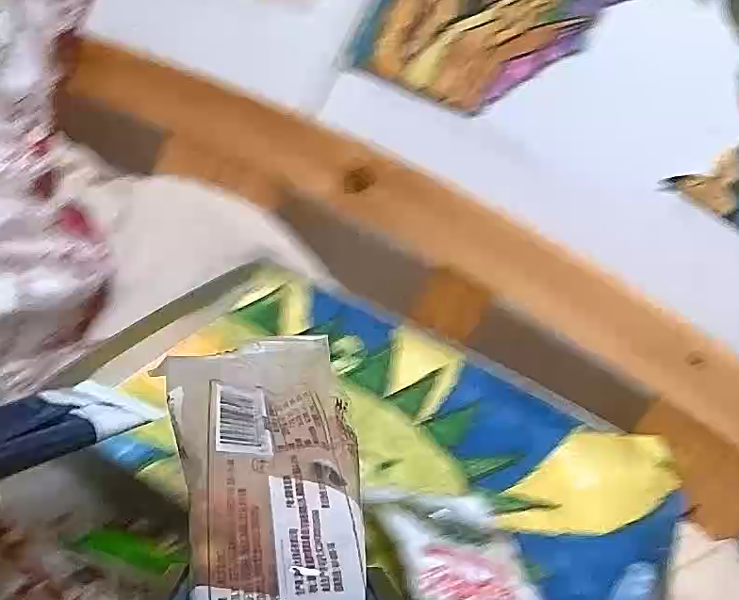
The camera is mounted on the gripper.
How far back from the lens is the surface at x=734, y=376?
46.3 cm
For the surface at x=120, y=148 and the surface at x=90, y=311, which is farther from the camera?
The surface at x=120, y=148
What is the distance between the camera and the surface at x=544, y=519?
43.0 cm
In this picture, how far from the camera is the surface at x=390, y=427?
46.9 cm
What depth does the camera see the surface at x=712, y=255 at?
52.9 cm
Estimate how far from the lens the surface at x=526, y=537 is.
40.9 cm
